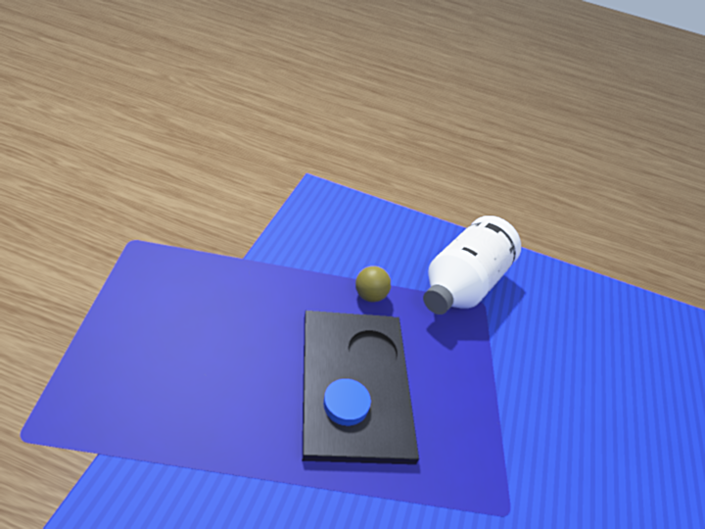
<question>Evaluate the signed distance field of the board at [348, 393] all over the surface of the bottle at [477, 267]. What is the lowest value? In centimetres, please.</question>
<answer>approximately 3.1 cm</answer>
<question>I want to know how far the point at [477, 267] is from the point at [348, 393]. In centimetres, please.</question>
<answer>approximately 19.8 cm</answer>
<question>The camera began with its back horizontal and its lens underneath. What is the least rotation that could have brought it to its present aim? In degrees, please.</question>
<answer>approximately 47 deg</answer>
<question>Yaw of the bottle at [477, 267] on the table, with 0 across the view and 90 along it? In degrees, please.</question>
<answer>approximately 52 deg</answer>
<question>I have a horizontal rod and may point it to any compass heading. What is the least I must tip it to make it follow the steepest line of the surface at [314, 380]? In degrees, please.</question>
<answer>approximately 0 deg</answer>
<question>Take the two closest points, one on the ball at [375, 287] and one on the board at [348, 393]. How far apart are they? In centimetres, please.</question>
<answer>approximately 1.8 cm</answer>
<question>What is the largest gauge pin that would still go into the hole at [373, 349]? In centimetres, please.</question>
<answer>approximately 5.1 cm</answer>
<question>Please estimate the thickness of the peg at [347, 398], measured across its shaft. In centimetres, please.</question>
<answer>approximately 4.2 cm</answer>
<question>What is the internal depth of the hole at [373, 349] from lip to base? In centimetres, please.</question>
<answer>approximately 0.6 cm</answer>
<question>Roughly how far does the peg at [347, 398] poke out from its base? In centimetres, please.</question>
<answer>approximately 1.0 cm</answer>
